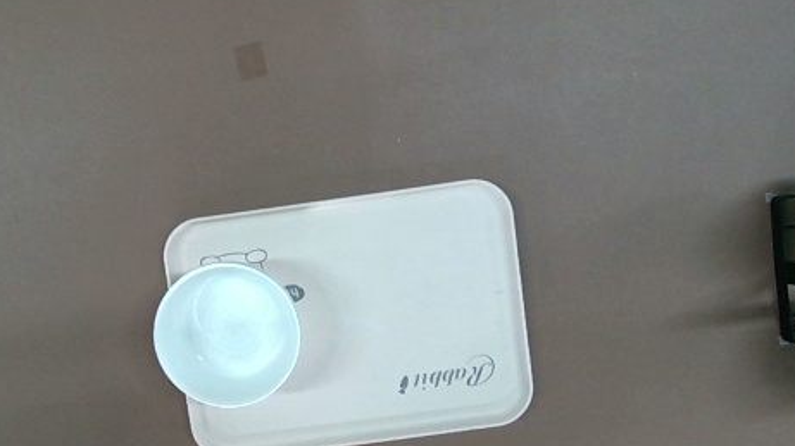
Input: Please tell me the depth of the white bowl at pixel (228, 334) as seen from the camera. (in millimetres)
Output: 580 millimetres
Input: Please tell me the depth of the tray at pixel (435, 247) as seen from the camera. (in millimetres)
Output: 582 millimetres
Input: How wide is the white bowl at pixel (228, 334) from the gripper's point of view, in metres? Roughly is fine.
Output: 0.12 metres
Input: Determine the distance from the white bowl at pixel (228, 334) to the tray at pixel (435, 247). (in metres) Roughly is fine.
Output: 0.20 metres
